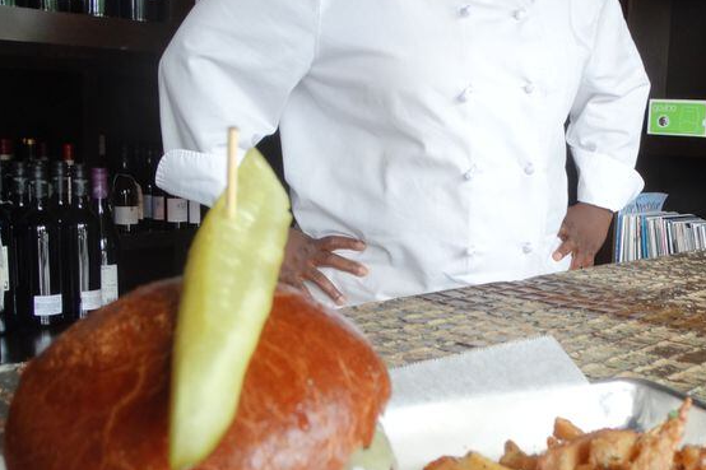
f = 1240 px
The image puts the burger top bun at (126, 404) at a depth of 13.6in.
